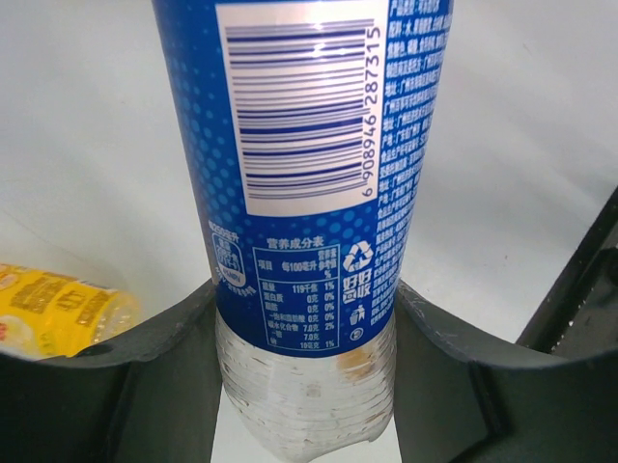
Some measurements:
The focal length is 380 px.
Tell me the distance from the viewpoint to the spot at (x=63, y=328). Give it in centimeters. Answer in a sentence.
The range from the camera to the spot at (x=63, y=328) is 28.2cm.
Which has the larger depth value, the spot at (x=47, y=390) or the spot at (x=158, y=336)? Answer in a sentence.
Ranking the spot at (x=47, y=390) and the spot at (x=158, y=336) by depth, the farther comes out as the spot at (x=158, y=336).
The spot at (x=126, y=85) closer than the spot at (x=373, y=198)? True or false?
false
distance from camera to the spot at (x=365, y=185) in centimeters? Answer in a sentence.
The spot at (x=365, y=185) has a depth from the camera of 7.8cm.
